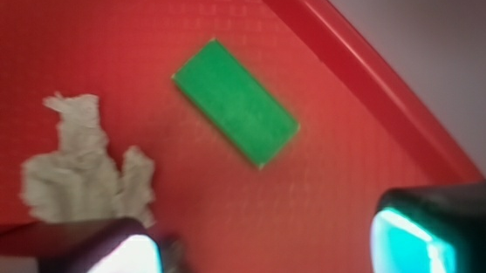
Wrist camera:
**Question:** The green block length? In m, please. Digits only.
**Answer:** 0.061

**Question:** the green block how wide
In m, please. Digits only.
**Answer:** 0.030

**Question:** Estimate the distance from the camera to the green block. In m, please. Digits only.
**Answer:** 0.135

